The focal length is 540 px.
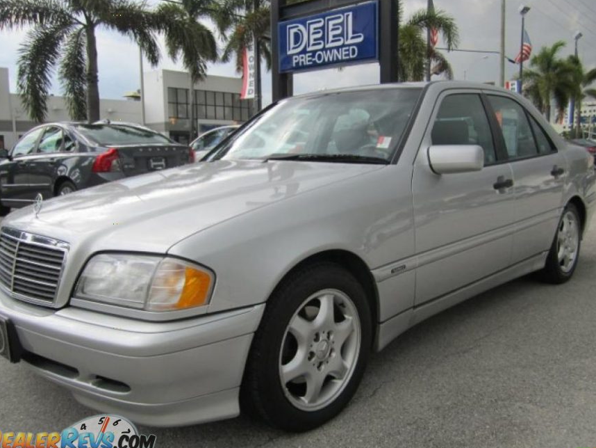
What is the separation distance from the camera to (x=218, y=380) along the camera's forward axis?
1.97m

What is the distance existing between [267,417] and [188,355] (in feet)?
1.58

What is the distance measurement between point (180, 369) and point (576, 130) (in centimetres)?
5013

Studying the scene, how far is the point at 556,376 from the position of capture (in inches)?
109

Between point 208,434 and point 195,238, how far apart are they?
2.97 ft

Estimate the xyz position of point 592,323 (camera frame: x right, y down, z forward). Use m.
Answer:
(1.95, 0.66, 3.55)

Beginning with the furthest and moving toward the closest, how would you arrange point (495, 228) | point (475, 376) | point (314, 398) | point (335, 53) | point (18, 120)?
point (18, 120) → point (335, 53) → point (495, 228) → point (475, 376) → point (314, 398)

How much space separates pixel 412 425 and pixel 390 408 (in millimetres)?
168

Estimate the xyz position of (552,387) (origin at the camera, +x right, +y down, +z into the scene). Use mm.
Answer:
(1267, 811, 2660)

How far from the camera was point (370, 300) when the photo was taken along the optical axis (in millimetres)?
2572

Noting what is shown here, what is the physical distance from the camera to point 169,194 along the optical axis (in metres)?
2.51

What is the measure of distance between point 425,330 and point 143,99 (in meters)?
41.8

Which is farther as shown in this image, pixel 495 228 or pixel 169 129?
pixel 169 129

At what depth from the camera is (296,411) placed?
7.23 feet

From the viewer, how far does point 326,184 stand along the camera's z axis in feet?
8.11

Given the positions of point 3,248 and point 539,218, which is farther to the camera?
point 539,218

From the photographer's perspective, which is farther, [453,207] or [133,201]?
[453,207]

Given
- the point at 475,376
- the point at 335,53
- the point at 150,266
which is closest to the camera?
the point at 150,266

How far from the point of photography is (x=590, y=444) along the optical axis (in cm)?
217

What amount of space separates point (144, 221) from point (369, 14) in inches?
278

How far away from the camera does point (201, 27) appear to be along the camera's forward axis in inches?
687

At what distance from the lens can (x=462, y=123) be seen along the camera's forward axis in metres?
3.34

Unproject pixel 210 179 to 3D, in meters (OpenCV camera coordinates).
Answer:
(-0.45, -0.23, 2.78)
